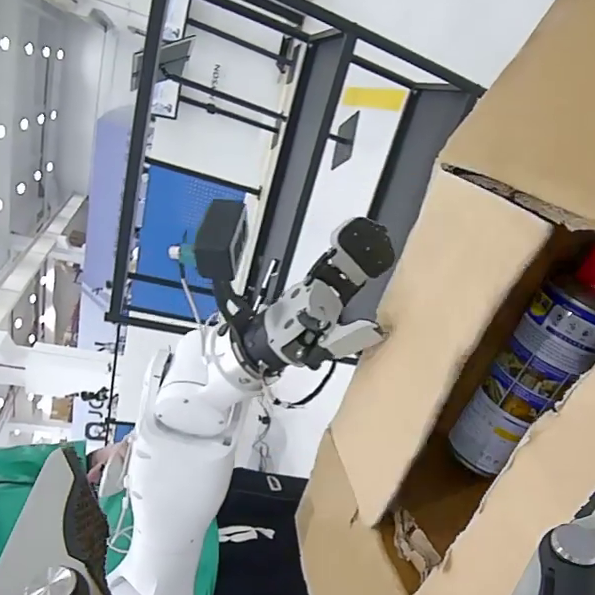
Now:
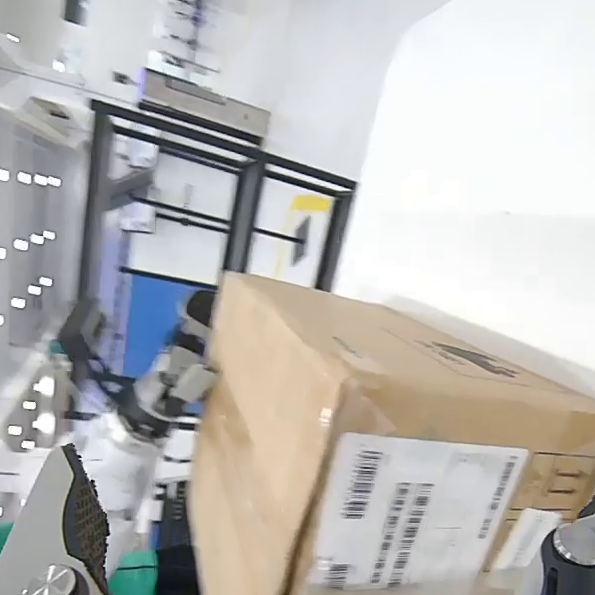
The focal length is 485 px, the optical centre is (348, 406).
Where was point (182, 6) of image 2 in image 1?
out of view
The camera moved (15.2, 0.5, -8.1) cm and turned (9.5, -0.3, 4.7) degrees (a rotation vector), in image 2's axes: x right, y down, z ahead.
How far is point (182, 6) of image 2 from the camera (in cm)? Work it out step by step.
Same point in image 1: out of view, so can't triangulate
Estimated depth ≈ 439.1 cm
